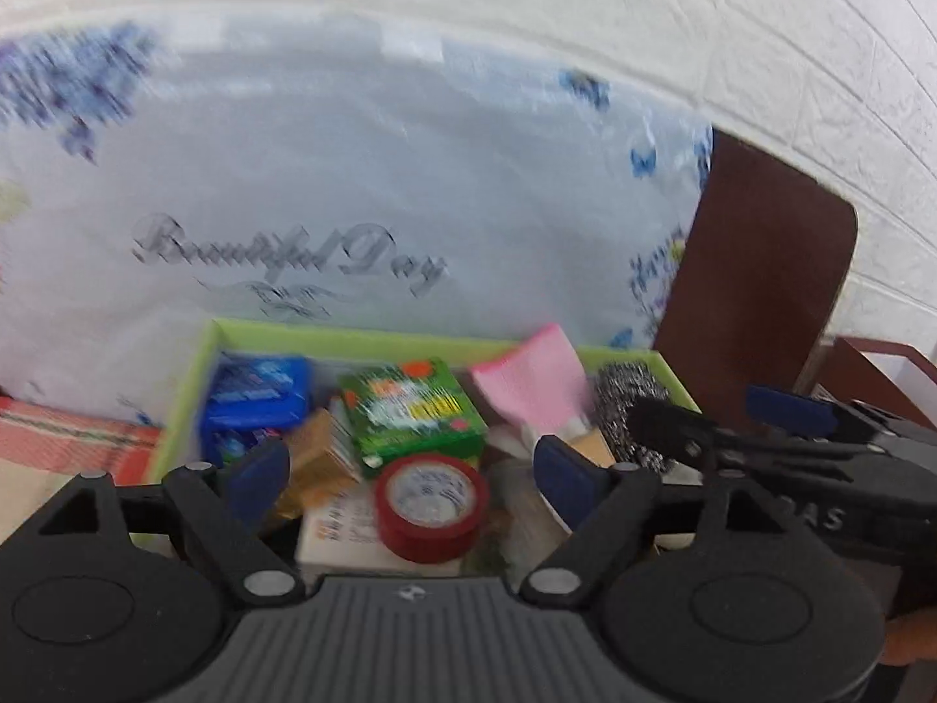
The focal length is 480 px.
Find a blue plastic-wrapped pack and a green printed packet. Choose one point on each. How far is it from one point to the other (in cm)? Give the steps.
Blue plastic-wrapped pack: pixel (259, 397), depth ≈ 22.6 cm
Green printed packet: pixel (410, 415), depth ≈ 22.8 cm
Gap across the image ≈ 7.4 cm
Depth gap = 22.8 - 22.6 = 0.2 cm
Straight-line distance = sqrt(gap across the image^2 + depth gap^2) = sqrt(7.4^2 + 0.2^2) = 7.4 cm
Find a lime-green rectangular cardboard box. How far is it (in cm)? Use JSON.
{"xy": [190, 397], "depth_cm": 20.4}
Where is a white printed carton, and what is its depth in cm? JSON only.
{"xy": [347, 538], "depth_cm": 18.7}
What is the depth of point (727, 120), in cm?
25.0
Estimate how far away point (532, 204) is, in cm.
24.7
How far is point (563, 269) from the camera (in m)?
0.268
